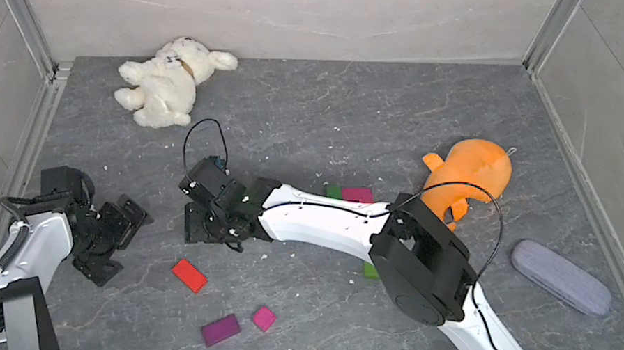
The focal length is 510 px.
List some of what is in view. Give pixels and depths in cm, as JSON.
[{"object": "red rectangular block", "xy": [195, 280], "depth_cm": 89.6}, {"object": "purple rectangular block", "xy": [219, 329], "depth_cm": 84.3}, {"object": "pink cube block", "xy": [264, 318], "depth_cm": 85.1}, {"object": "white plush dog", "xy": [160, 91], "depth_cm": 104.6}, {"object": "purple glasses case", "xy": [546, 267], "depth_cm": 87.6}]
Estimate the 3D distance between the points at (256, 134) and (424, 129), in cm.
36.8
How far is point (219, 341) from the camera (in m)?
0.829
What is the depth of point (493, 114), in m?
1.141
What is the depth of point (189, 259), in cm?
92.0
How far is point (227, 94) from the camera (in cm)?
117.9
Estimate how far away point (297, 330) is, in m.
0.846
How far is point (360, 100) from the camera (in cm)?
116.8
